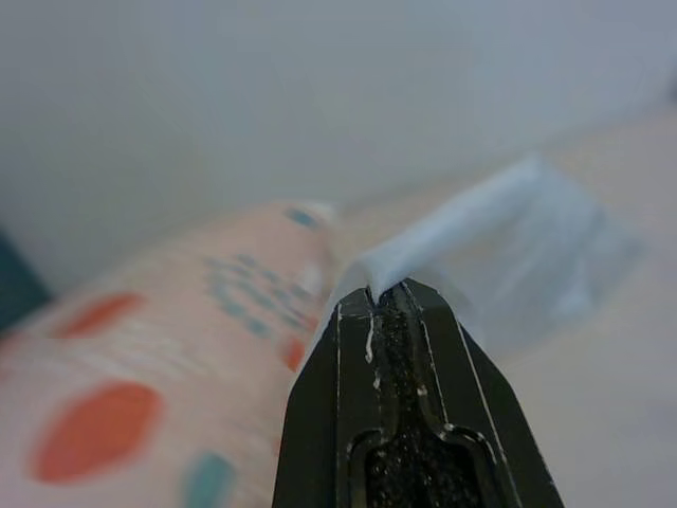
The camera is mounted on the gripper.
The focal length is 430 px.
nearest pick (the surface at x=75, y=257, the surface at x=248, y=240): the surface at x=248, y=240
the surface at x=608, y=73 depth from viewpoint: 80.9 cm
the surface at x=75, y=257 / the surface at x=32, y=116 distance: 27.9 cm
farther item, the surface at x=121, y=115 vs the surface at x=193, y=330: the surface at x=121, y=115
